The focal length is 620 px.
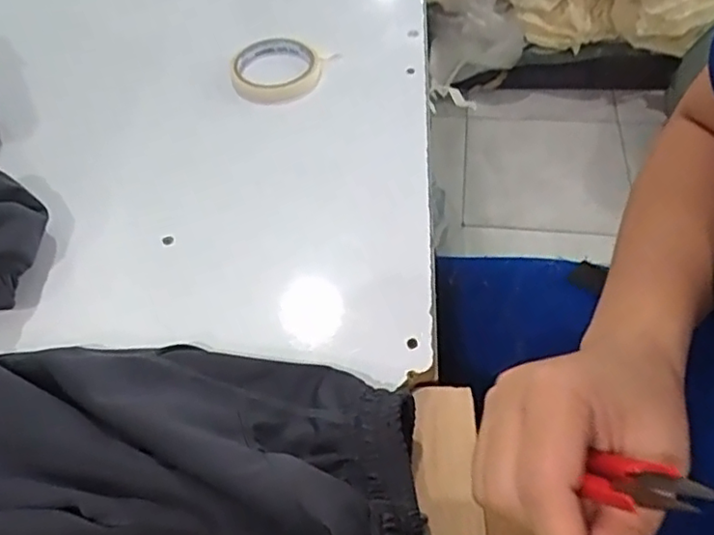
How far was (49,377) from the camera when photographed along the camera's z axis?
0.412m

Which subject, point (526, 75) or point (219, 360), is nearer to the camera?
point (219, 360)

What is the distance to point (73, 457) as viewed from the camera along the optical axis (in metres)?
0.375

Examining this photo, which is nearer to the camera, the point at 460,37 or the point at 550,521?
the point at 550,521

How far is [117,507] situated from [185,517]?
40mm

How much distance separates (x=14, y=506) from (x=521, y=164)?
1.454 m

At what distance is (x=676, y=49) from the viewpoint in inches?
63.22

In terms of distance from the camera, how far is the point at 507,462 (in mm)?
243

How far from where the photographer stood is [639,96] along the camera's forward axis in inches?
69.80

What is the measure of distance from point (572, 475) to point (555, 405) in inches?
1.01

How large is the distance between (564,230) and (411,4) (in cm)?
72.2

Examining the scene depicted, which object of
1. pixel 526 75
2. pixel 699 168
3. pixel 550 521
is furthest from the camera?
pixel 526 75

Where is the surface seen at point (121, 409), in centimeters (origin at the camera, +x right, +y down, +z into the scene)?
(-14.8, 8.9, 39.0)

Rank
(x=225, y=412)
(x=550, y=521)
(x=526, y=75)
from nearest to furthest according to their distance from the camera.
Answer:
(x=550, y=521), (x=225, y=412), (x=526, y=75)

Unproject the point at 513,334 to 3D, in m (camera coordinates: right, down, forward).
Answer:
(0.125, 0.053, 0.500)

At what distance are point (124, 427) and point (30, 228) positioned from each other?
197mm

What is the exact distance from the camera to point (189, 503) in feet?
1.192

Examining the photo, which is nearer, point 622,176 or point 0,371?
point 0,371

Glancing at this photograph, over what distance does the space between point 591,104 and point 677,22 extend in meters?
0.292

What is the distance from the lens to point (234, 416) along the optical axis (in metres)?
0.398

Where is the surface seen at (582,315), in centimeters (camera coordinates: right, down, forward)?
(17.5, 3.7, 49.0)

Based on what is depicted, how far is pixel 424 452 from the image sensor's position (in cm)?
40.4

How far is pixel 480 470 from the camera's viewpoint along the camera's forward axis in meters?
0.259
